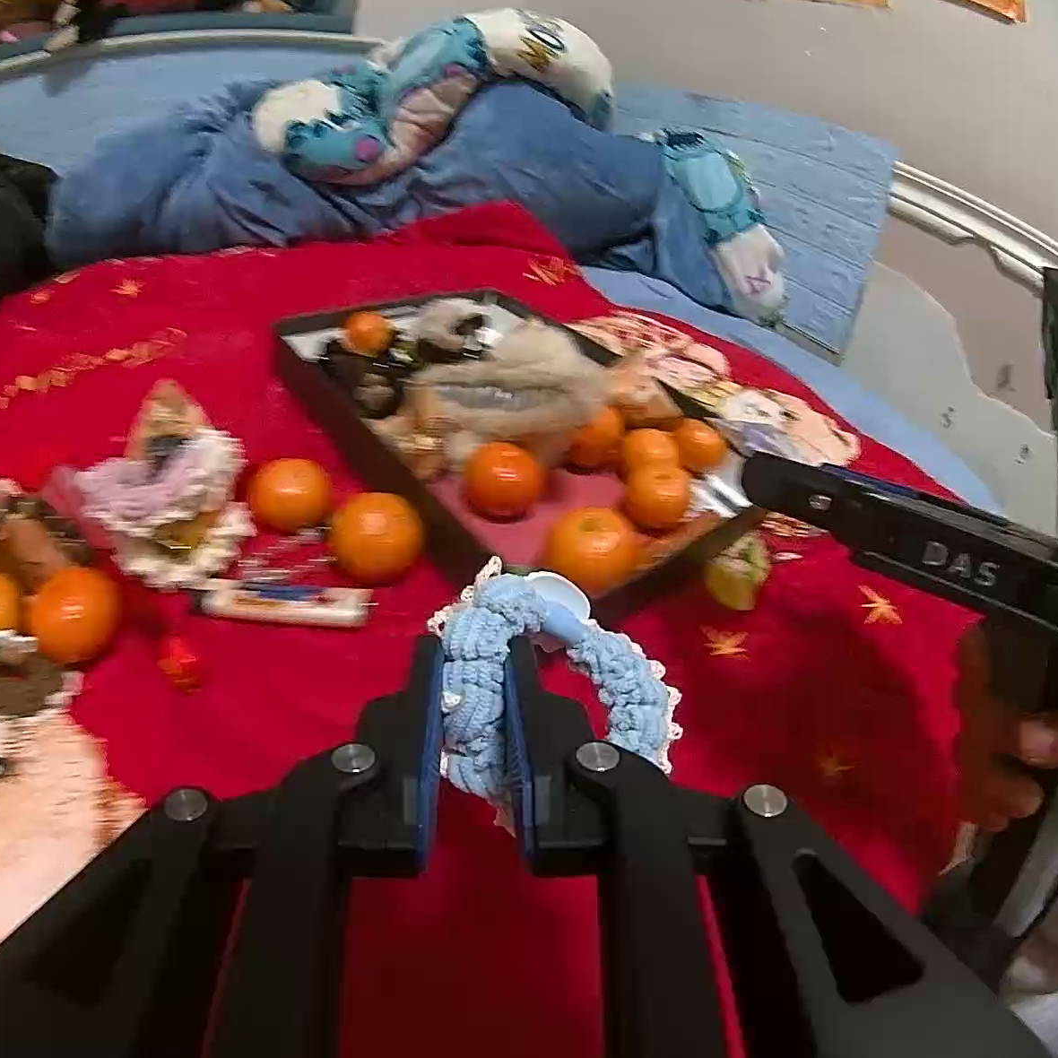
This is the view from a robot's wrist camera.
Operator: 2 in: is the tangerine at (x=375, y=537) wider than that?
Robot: no
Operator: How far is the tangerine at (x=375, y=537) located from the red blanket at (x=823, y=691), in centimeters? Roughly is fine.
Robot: approx. 22 cm
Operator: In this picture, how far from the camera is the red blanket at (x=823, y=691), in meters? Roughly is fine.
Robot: approx. 0.21 m
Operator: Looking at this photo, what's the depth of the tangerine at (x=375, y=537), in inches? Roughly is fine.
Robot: approx. 9 in
